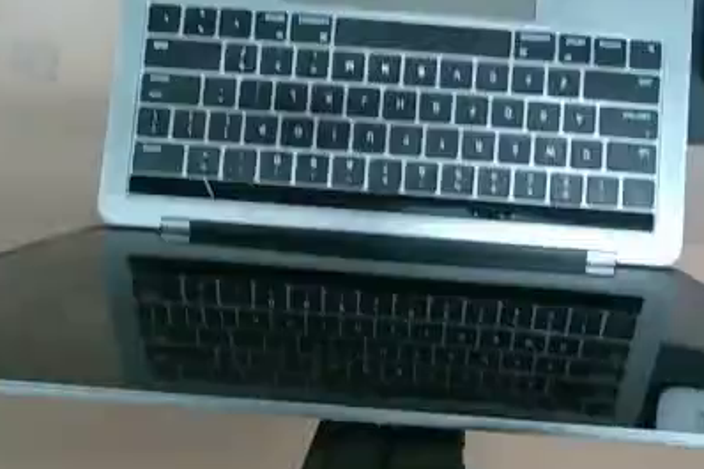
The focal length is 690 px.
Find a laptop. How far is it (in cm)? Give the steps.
Location: (377, 45)
Opposite edges: (123, 27), (688, 79)
Size in pixels = √((688 − 123)² + (79 − 27)²) = 567 px
Physical size ≈ 30.0 cm
Depth = focal length × physical size ÷ size in pixels = 690 × 30.0 ÷ 567 = 36.5 cm
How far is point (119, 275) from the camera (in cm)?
27.4
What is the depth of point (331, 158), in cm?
35.8
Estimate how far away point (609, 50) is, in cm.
35.9
